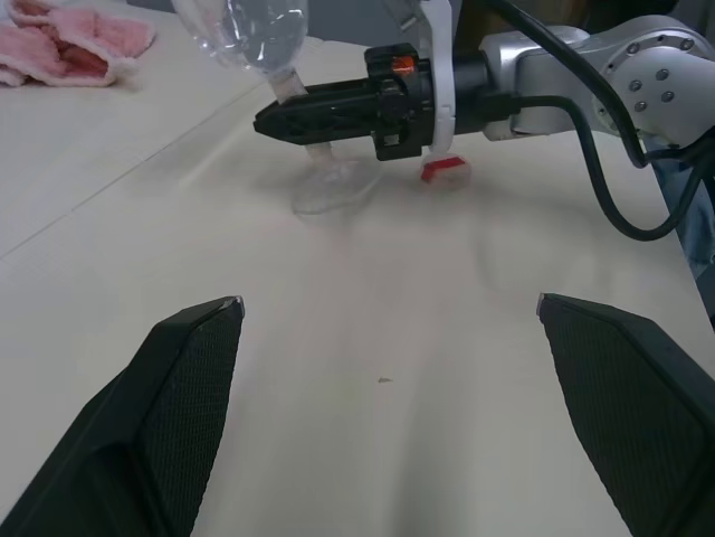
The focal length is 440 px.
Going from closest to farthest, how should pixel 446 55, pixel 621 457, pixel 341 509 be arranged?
pixel 621 457
pixel 341 509
pixel 446 55

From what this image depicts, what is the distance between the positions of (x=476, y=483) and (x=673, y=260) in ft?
0.744

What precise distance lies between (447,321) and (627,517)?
0.552ft

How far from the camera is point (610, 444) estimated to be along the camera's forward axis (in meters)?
0.075

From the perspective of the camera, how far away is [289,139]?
278 millimetres

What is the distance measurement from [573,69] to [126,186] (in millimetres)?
296

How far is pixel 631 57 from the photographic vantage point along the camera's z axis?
229 mm

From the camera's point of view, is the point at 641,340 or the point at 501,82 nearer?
the point at 641,340

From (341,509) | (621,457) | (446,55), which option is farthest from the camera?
(446,55)

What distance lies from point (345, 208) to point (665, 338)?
252 mm

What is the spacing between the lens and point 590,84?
229 millimetres

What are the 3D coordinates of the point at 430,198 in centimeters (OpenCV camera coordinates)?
(5.2, -5.3, 33.0)

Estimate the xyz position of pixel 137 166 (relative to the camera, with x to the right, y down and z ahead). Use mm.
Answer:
(-171, -80, 337)

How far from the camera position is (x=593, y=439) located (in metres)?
0.080

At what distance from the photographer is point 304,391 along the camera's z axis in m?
0.199

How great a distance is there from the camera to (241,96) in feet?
1.476

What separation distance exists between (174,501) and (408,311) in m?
0.186

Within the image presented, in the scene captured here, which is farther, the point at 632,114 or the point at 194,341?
the point at 632,114

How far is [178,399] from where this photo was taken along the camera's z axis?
68 millimetres

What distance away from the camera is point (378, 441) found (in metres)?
0.184

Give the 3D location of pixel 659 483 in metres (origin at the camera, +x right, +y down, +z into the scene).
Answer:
(0.044, 0.032, 0.064)

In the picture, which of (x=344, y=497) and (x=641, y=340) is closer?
(x=641, y=340)

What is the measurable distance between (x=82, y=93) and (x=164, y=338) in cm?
47.2
